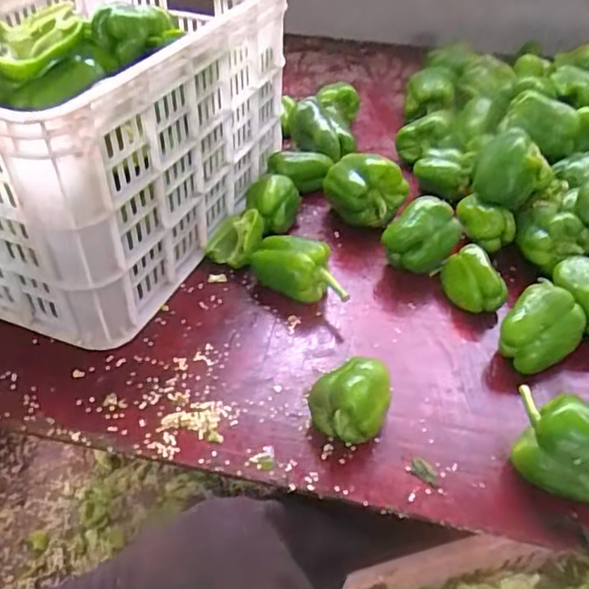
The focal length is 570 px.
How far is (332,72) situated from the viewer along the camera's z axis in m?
1.25

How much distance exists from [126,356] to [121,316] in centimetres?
4.7

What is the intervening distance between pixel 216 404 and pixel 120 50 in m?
0.39

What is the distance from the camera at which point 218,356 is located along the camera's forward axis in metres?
0.65

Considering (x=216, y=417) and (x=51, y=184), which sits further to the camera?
(x=216, y=417)

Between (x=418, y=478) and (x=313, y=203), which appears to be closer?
(x=418, y=478)

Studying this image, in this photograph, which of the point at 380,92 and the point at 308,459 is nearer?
the point at 308,459

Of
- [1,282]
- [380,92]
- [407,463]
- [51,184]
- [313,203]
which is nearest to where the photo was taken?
[51,184]

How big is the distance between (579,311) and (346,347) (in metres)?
0.27

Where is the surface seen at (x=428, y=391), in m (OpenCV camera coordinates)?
(0.145, 0.105, 0.616)

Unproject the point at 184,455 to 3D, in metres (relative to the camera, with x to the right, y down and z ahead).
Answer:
(-0.108, 0.158, 0.557)

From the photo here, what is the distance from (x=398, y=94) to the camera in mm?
1164

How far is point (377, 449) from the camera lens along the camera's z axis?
56.6 centimetres

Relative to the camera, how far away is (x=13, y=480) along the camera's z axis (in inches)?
36.23

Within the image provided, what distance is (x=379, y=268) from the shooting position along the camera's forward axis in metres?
0.78

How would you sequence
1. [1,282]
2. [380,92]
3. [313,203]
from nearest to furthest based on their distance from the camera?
[1,282]
[313,203]
[380,92]

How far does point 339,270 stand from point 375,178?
141mm

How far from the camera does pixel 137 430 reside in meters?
0.58

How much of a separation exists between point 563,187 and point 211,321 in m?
0.52

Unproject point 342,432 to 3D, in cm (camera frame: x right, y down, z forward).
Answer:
(4.7, 13.5, 55.2)

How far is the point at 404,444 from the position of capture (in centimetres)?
56.8

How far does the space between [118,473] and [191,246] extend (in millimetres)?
416

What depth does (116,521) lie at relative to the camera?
0.86 m
